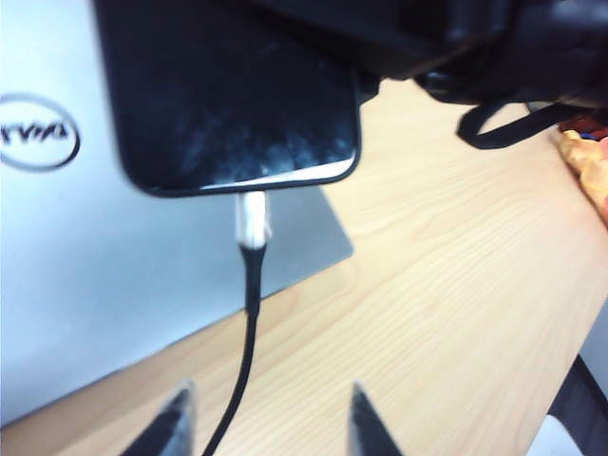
- the point at (463, 287) range from camera: 39.1 cm
- the point at (182, 96) range from camera: 12.1 cm
- the point at (201, 319) range from camera: 20.9 cm
- the point at (144, 422) range from camera: 19.3 cm
- the point at (410, 122) range from camera: 47.4 cm
- the point at (335, 28) range from camera: 12.9 cm
- viewer distance to the point at (128, 220): 20.8 cm
- true distance the point at (128, 220) to the point at (463, 287): 29.5 cm
